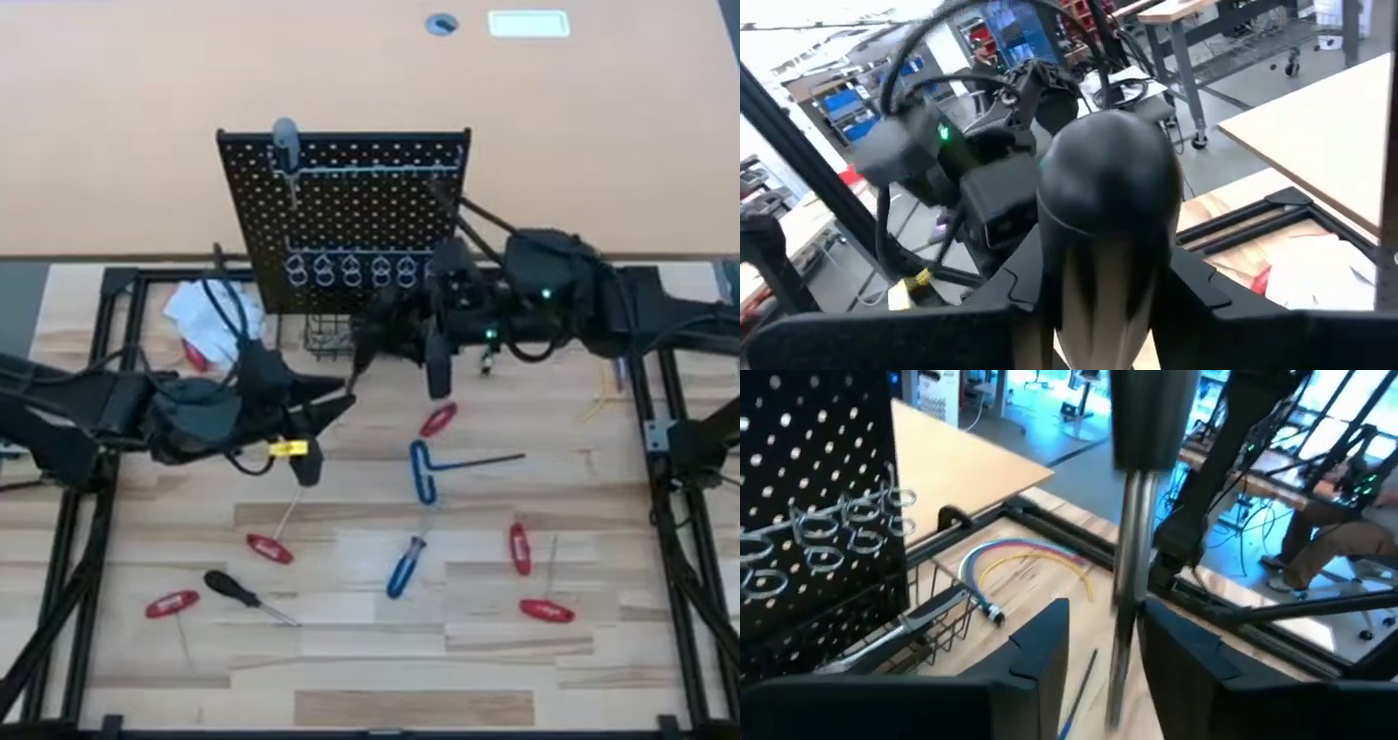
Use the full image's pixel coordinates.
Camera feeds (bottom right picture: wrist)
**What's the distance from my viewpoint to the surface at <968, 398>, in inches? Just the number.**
199.1

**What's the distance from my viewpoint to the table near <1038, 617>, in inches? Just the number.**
3.6

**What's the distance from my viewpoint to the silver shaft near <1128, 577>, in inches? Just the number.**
3.9

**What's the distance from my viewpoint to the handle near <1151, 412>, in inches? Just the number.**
3.2

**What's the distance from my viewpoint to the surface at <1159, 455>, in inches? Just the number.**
3.3

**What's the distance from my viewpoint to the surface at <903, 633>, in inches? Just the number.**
16.4

